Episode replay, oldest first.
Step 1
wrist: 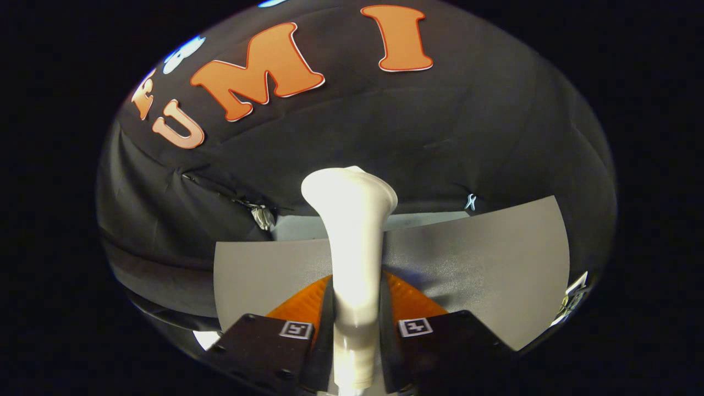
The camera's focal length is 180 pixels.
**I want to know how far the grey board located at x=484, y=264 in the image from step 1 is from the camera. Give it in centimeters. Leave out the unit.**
14.3

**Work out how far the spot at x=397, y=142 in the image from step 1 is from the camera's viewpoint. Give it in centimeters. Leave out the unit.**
64.7

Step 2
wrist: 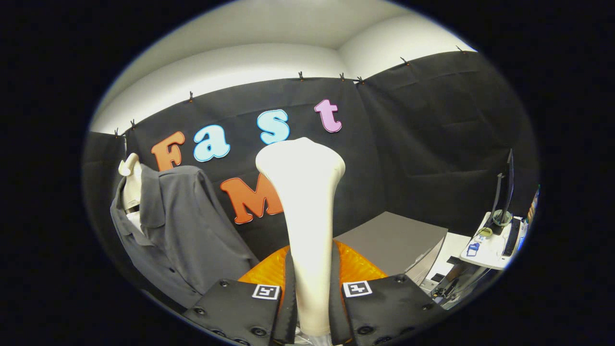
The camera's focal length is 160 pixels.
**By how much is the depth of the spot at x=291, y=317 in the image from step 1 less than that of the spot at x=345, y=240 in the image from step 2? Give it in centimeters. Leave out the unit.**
44.6

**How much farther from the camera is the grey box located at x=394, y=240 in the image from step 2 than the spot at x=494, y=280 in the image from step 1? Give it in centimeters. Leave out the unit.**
31.3

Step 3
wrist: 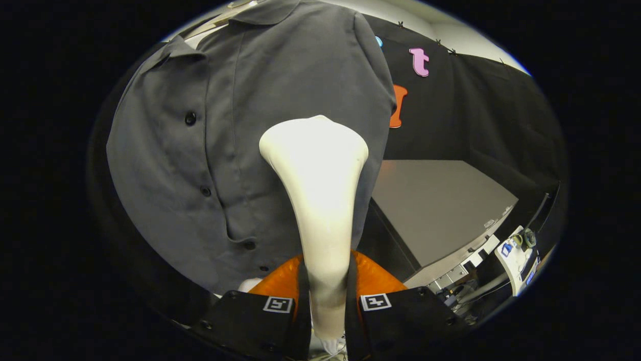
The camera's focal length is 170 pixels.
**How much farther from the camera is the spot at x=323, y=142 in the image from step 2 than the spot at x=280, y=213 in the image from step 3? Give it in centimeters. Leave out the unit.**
93.0

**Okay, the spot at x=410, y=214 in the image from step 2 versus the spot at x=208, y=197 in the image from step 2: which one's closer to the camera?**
spot at x=208, y=197 in the image from step 2

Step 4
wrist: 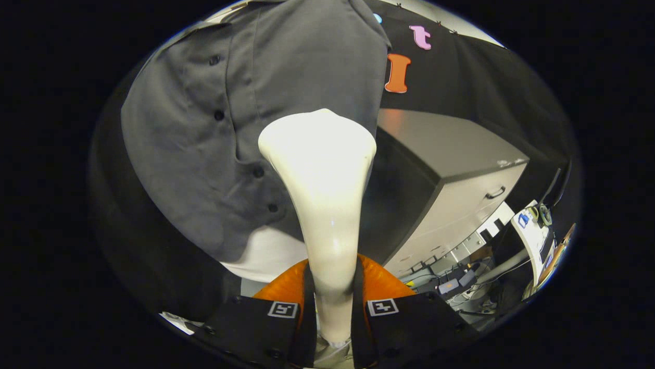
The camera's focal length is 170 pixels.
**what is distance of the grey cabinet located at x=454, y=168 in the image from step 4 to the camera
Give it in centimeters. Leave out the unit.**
17.2

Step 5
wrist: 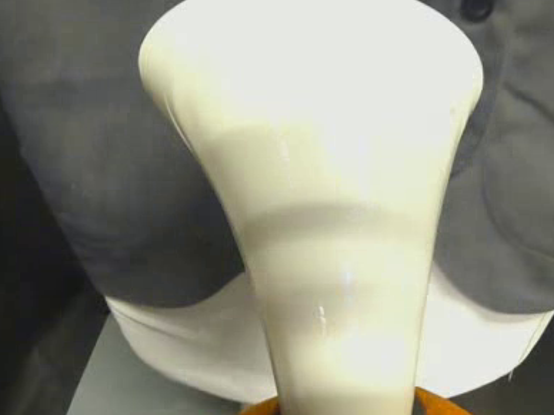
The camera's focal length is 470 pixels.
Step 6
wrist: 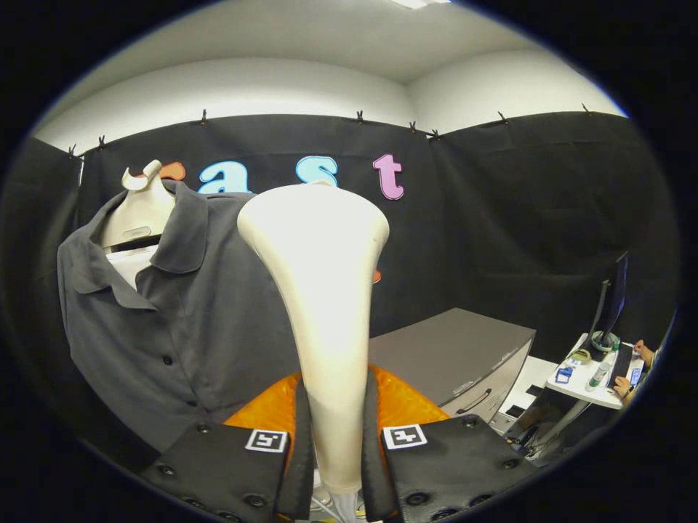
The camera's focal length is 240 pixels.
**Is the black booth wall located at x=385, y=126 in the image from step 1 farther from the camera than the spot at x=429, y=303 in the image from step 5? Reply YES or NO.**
YES

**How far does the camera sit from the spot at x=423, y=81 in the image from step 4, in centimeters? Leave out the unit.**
81.9

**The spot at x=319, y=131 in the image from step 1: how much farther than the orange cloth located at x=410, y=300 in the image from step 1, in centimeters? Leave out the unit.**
49.5

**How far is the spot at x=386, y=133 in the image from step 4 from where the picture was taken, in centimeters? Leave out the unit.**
25.4

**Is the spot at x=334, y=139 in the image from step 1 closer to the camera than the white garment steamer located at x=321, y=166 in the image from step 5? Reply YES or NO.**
NO

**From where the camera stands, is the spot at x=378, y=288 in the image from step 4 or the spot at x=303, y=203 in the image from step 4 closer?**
spot at x=378, y=288 in the image from step 4

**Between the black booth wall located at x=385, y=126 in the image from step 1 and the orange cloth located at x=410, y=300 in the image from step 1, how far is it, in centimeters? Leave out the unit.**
62.8

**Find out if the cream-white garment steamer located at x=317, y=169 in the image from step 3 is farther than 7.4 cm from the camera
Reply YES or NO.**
YES

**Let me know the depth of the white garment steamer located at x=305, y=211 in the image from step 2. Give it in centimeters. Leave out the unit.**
11.7

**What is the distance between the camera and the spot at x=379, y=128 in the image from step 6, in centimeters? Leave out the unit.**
126.6

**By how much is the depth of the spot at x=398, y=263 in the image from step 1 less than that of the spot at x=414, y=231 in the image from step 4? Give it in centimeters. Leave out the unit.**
7.7

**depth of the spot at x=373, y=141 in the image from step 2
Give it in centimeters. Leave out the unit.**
132.3

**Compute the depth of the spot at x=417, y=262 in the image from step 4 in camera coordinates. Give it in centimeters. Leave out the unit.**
52.4

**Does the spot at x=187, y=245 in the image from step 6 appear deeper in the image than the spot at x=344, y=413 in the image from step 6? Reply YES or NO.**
YES

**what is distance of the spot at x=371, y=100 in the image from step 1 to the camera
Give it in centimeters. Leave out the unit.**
48.9

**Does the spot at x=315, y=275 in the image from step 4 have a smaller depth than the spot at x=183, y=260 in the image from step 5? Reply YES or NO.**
YES

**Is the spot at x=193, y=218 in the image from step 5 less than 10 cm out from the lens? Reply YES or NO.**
NO

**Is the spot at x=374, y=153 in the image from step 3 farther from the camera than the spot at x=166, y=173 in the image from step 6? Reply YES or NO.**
NO

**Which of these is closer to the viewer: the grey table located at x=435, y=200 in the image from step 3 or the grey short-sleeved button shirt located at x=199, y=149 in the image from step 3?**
grey short-sleeved button shirt

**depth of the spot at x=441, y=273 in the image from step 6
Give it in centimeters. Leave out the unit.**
154.0

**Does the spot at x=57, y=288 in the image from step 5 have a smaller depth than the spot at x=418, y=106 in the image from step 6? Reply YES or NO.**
YES

